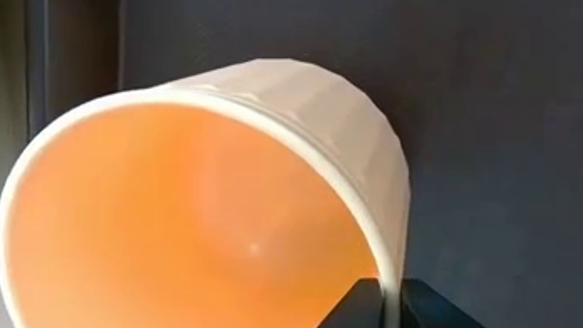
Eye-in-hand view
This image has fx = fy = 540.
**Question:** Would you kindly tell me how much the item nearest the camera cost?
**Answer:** Sorry, the photo can't show that.

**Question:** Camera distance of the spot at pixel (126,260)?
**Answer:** 5.7 in

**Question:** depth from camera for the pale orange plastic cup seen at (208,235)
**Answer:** 6.5 in

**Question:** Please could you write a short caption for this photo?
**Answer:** A gripper holds a pale cup by its rim, its inside glowing orange against a dark background.

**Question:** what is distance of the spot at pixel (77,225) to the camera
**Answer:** 5.2 in

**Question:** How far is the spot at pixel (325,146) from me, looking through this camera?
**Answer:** 3.9 in

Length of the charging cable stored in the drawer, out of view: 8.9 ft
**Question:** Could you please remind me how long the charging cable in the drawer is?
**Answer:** It is 8.9 ft long.

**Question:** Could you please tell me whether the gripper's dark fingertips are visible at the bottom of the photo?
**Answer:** Yes, they are.

